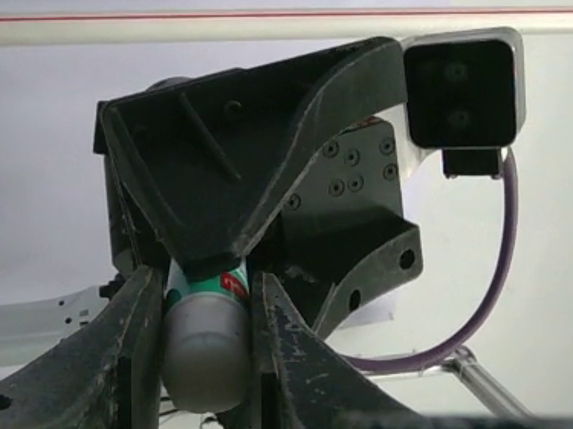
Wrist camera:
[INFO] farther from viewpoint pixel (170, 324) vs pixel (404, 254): pixel (404, 254)
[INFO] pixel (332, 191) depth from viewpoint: 9.5 inches
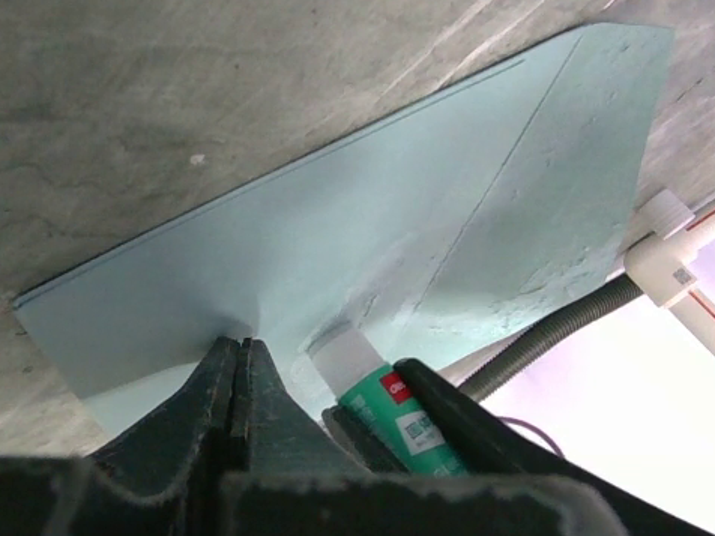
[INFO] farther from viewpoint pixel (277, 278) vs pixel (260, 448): pixel (277, 278)
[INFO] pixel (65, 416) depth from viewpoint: 5.0 inches
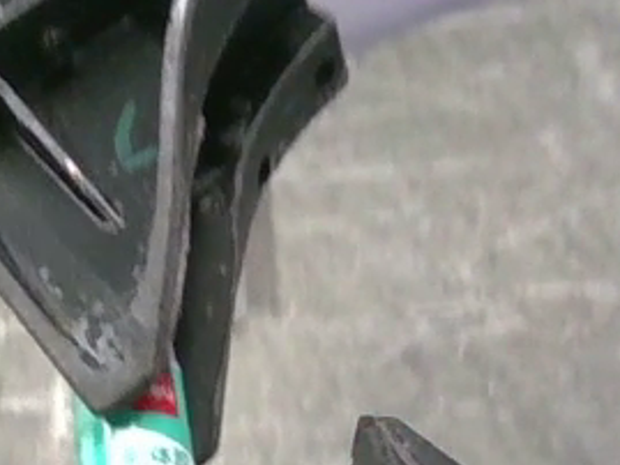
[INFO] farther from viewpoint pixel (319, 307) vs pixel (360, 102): pixel (360, 102)
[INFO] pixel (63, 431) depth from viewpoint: 21.1 inches
